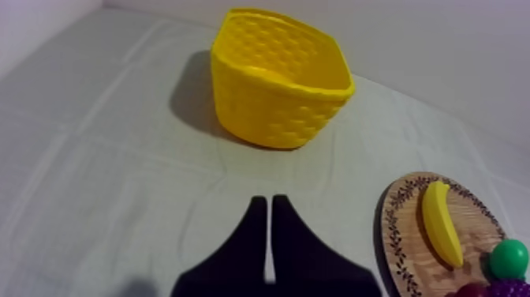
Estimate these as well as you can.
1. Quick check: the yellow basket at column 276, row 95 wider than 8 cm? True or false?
true
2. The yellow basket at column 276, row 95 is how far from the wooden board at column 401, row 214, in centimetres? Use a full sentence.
The Euclidean distance from the wooden board at column 401, row 214 to the yellow basket at column 276, row 95 measures 24.1 cm.
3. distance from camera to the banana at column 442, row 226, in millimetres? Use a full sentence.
The banana at column 442, row 226 lies at roughly 359 mm from the camera.
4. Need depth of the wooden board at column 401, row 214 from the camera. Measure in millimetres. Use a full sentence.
The camera is separated from the wooden board at column 401, row 214 by 394 mm.
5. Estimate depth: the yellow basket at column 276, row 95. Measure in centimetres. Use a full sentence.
The yellow basket at column 276, row 95 appears at a camera distance of 34.5 cm.
